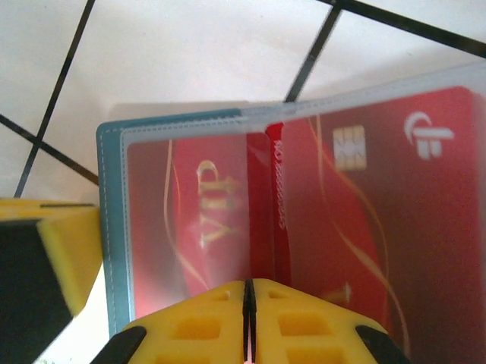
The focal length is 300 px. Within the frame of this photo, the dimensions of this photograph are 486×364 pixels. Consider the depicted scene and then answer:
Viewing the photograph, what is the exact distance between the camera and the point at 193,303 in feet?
0.243

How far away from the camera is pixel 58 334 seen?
0.302 ft

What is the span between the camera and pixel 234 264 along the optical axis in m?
0.100

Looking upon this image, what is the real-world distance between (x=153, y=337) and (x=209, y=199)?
4.9 centimetres

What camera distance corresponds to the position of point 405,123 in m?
0.083

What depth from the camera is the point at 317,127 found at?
0.093 m

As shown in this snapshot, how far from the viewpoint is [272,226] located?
0.099m

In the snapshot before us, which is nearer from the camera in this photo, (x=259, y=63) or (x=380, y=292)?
(x=380, y=292)

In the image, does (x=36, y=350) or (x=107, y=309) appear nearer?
(x=36, y=350)

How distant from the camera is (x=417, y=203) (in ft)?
0.271

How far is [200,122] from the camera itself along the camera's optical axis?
0.103 m

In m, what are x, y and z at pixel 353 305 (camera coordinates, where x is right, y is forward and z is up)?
(0.033, 0.089, -0.036)

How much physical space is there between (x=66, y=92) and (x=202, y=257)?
0.323 feet

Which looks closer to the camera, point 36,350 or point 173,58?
point 36,350

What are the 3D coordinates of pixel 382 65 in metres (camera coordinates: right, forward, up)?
(0.045, 0.096, 0.039)

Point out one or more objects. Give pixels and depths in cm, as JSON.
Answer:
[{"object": "holder", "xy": [110, 197], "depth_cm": 11.3}, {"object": "red card", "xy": [265, 205], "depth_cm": 9.9}]

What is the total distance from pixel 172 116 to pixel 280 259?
0.063 metres

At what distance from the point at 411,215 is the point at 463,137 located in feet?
0.080
